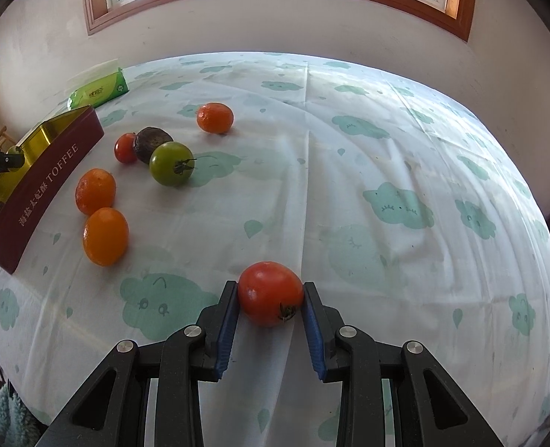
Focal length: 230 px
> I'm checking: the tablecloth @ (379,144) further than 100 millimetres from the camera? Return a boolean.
true
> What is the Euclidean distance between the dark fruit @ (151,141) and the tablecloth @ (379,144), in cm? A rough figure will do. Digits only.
23
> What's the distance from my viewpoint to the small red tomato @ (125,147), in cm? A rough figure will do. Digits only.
18
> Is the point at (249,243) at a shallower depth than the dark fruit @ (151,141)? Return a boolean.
true
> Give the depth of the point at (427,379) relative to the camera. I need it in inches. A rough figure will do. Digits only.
2
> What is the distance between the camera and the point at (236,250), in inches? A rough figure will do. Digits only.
6
